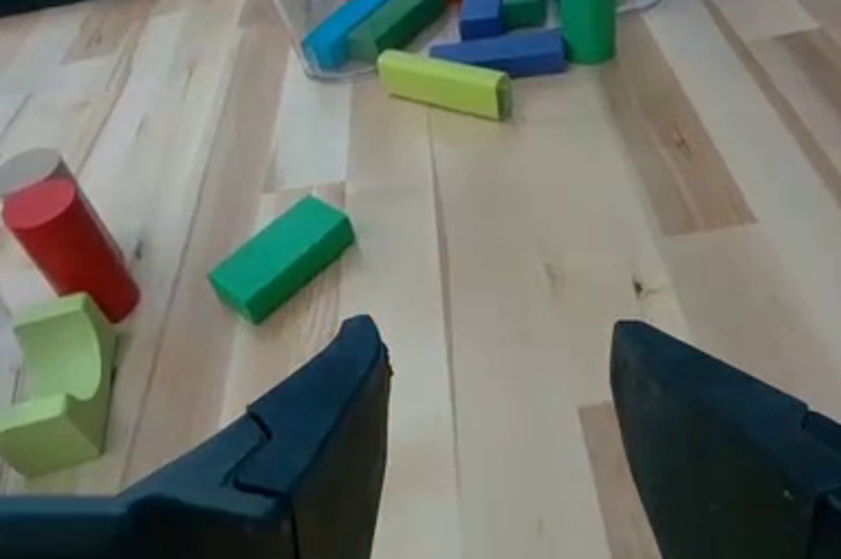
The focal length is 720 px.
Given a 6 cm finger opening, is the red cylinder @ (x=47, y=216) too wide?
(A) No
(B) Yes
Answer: A
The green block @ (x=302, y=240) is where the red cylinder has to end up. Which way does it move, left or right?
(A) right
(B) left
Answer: A
